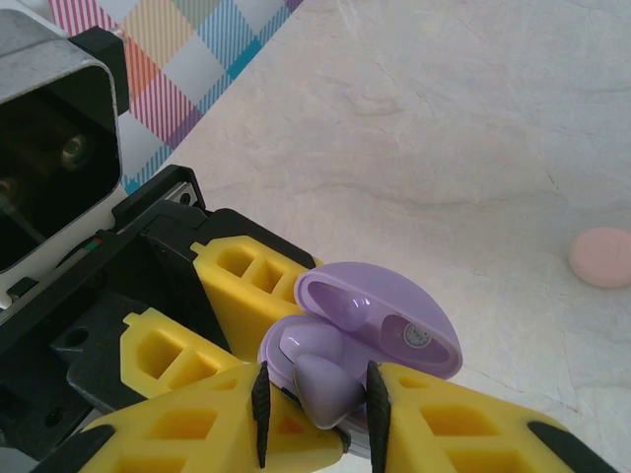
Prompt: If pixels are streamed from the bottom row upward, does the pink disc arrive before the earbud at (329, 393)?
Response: No

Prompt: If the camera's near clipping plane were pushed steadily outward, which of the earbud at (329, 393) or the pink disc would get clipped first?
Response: The earbud

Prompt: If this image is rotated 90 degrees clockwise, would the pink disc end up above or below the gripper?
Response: Below

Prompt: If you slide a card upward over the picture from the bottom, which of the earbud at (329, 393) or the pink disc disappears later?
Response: The pink disc

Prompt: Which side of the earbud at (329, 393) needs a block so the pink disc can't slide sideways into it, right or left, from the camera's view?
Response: Right

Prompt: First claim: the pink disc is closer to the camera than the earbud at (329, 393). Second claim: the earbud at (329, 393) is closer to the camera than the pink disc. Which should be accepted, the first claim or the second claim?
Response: The second claim

